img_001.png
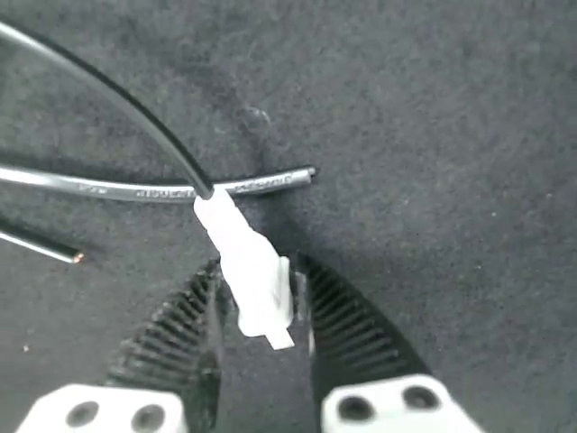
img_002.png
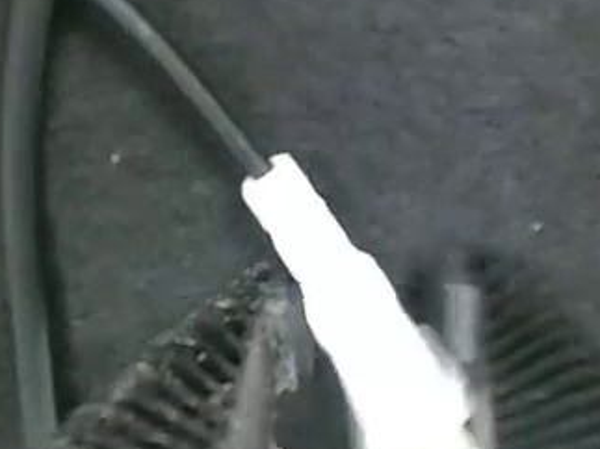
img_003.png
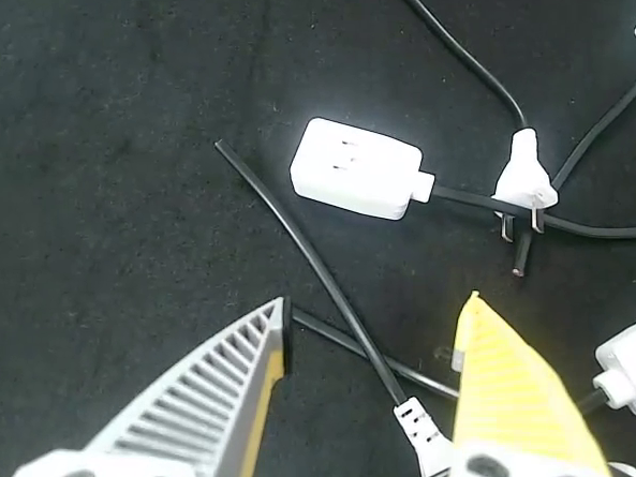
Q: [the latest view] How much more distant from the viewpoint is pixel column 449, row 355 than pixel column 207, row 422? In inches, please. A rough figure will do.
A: 4
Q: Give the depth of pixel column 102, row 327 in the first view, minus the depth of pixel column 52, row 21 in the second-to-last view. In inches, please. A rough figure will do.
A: 1
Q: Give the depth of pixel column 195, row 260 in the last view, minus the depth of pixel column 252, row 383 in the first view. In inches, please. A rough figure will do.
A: 2
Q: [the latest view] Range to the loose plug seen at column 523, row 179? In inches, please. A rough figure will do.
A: 8
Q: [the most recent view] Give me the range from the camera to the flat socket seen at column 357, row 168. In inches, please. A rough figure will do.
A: 8
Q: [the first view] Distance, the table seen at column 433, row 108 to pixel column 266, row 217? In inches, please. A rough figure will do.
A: 2
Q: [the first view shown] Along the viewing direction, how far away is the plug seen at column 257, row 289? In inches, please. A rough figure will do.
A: 4
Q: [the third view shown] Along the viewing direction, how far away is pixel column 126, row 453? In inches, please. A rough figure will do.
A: 3
